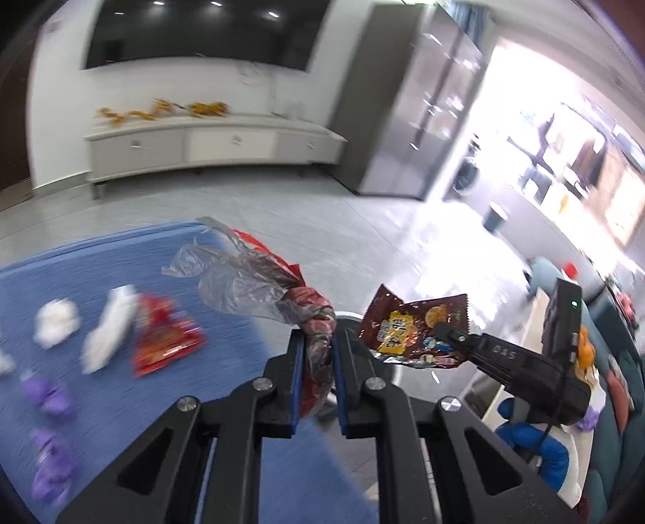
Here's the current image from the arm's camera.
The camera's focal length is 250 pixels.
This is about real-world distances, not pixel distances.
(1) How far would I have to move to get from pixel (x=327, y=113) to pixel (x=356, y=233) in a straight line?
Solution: 1.19 m
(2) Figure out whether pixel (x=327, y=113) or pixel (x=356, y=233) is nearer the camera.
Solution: pixel (x=356, y=233)
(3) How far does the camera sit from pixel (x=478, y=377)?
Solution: 0.69 m
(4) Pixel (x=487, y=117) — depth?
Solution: 2.26 m
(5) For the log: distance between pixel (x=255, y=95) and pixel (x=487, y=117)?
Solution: 2.97 m
